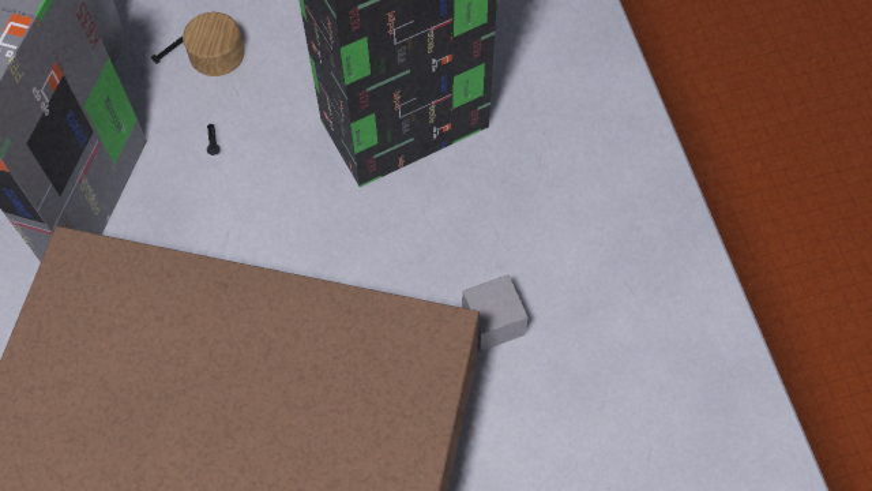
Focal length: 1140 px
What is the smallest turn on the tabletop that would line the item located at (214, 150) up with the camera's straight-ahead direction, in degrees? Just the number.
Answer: 9
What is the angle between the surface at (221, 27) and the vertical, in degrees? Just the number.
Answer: 90
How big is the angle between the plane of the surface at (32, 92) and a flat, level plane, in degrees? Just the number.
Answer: 90
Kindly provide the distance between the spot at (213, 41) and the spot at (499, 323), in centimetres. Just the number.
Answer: 28.1
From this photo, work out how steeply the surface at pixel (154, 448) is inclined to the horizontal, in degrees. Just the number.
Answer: 0
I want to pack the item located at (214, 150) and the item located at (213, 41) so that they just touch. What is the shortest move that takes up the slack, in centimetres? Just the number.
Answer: 4.1
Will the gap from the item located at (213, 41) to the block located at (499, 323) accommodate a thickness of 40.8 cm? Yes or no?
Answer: No.
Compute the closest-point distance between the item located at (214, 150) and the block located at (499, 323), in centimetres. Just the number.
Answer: 19.5
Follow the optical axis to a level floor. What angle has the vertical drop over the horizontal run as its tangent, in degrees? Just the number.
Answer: 64
